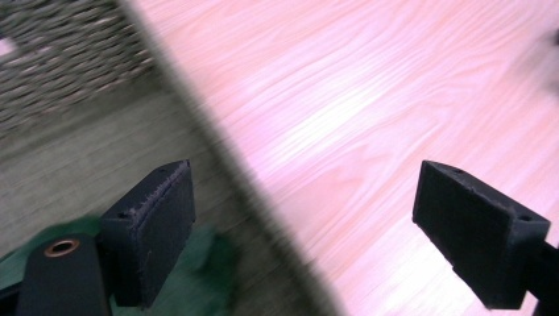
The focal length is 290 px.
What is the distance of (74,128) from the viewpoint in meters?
0.271

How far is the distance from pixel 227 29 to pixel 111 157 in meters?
0.194

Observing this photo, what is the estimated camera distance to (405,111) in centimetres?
30.0

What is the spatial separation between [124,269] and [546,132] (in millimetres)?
396

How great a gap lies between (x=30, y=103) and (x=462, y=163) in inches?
16.09

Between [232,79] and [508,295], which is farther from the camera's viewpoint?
[232,79]

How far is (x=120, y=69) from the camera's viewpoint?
279 millimetres

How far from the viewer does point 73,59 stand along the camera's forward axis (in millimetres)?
247

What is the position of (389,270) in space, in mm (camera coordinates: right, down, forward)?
(91, 93, 235)

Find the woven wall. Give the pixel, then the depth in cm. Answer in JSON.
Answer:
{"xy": [65, 59], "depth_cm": 24.3}

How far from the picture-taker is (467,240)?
2.88 inches

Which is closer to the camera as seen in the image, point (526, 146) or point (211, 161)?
point (211, 161)

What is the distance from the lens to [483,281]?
68mm

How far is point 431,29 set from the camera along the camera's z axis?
0.352 metres

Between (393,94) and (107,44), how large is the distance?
0.929 ft

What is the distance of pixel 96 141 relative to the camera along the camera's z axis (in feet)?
0.875

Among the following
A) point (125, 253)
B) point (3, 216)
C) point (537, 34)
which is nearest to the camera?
point (125, 253)

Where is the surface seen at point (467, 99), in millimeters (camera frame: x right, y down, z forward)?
(205, -64, 311)
